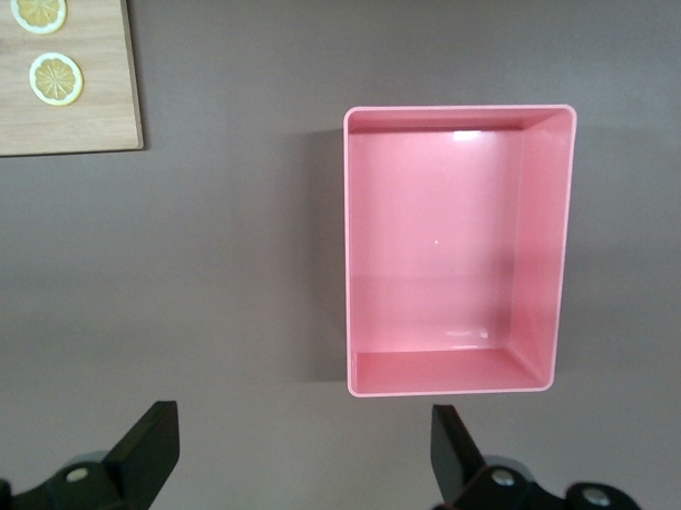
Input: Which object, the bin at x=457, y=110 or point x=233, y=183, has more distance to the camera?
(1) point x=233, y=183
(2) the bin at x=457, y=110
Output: (1)
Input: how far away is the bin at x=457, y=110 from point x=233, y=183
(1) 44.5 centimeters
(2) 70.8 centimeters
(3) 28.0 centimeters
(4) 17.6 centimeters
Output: (3)
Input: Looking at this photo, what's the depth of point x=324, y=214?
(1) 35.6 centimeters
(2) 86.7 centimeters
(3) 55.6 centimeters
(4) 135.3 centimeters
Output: (3)
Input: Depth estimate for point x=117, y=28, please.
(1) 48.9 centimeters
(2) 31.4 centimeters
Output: (1)
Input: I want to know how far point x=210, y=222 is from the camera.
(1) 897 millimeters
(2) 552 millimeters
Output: (2)
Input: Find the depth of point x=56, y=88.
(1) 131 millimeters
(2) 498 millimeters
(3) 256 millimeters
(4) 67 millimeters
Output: (2)
